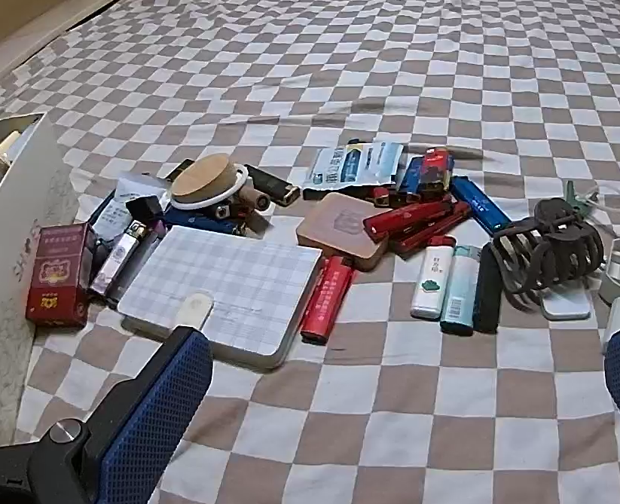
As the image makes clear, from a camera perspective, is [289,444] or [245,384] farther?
[245,384]

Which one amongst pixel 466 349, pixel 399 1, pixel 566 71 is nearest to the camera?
pixel 466 349

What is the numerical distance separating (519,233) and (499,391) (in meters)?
0.116

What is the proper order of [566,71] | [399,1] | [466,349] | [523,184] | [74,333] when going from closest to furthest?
1. [466,349]
2. [74,333]
3. [523,184]
4. [566,71]
5. [399,1]

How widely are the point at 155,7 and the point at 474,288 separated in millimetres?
906

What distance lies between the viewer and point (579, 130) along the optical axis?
457 mm

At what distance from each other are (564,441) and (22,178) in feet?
1.473

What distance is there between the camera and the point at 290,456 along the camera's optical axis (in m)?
0.260

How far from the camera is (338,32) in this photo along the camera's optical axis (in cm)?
70.0

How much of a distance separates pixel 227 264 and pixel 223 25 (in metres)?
0.590

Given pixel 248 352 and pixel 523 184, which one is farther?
pixel 523 184

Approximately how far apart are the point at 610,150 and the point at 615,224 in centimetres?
12.8

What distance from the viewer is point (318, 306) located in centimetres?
33.5

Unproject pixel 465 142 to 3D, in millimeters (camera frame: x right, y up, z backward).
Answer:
(164, 115, -465)

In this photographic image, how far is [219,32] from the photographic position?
2.463 ft

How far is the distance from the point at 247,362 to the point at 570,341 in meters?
0.224

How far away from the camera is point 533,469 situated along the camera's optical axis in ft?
0.745

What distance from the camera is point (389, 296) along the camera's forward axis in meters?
0.344

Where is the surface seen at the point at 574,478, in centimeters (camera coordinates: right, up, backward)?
(14.3, -13.7, -21.5)

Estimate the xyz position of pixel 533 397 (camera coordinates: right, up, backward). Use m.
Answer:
(0.137, -0.097, -0.262)

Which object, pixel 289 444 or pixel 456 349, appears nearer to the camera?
pixel 289 444

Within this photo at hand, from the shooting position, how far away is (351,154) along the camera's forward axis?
17.37 inches

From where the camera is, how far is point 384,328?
0.324 metres
